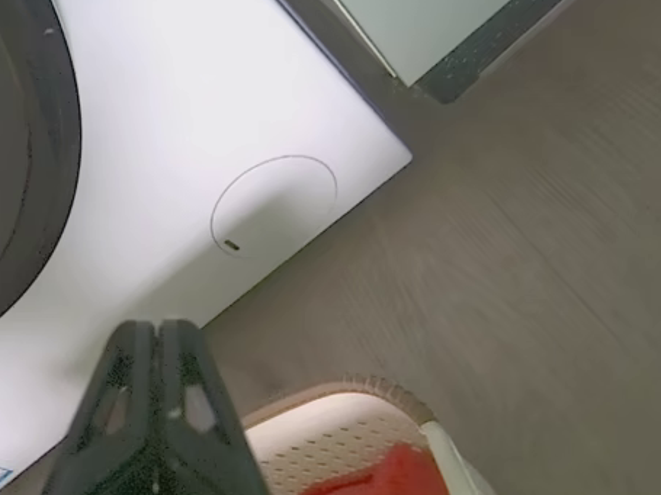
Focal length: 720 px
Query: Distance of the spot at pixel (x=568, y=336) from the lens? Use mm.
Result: 560 mm.
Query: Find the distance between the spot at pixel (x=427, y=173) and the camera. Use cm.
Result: 69.3 cm.
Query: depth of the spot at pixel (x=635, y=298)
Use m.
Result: 0.551 m.
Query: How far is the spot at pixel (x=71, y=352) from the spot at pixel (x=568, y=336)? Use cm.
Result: 39.5 cm.
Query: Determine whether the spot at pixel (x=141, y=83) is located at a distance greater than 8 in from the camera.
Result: Yes.
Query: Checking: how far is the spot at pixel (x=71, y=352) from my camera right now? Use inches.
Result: 24.1 in.
